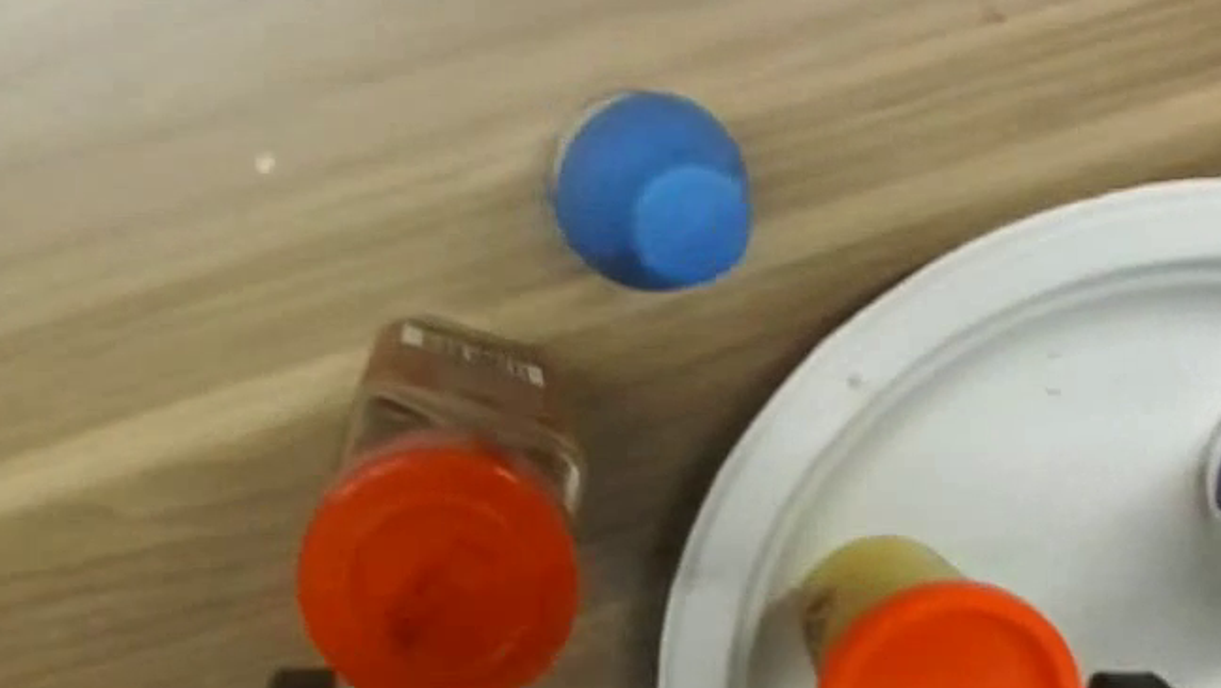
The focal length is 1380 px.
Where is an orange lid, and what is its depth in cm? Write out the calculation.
Position in the image: (439, 555)
Opposite edges: (298, 580), (577, 580)
Span in pixels = 577 − 298 = 279 px
Actual span ≈ 4.3 cm
Distance = focal length × actual span ÷ span in pixels = 1380 × 4.3 ÷ 279 = 21.3 cm
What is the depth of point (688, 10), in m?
0.285
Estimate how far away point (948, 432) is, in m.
0.310
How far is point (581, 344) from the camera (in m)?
0.308
